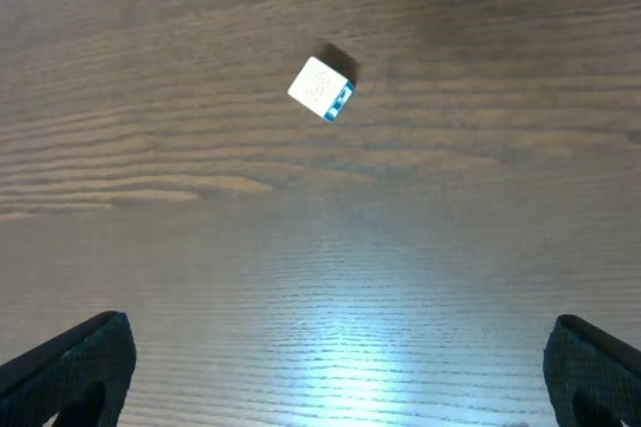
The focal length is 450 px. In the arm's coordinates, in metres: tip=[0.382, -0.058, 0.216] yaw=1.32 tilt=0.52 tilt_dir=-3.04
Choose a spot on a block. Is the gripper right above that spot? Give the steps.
Block: pixel (321, 89)
Spot straight below the gripper: (395, 237)
Offset right in the image: about -0.047 m
Offset up in the image: about 0.098 m
Image right, in the arm's axes = (cos(yaw), sin(yaw)) = (cos(1.32), sin(1.32)) = (0.248, 0.969)
Image up, in the arm's axes = (-sin(yaw), cos(yaw)) = (-0.969, 0.248)
Move = offset right * image right + offset up * image up = -0.047 * (0.248, 0.969) + 0.098 * (-0.969, 0.248) = (-0.107, -0.021) m
Target = tip + move = (0.382, -0.058) + (-0.107, -0.021) = (0.275, -0.079) m
Distance to move = sqrt((-0.107)^2 + (-0.021)^2) = 0.109 m
Lined up (within 0.02 m)? 0.109 >= 0.02, so no
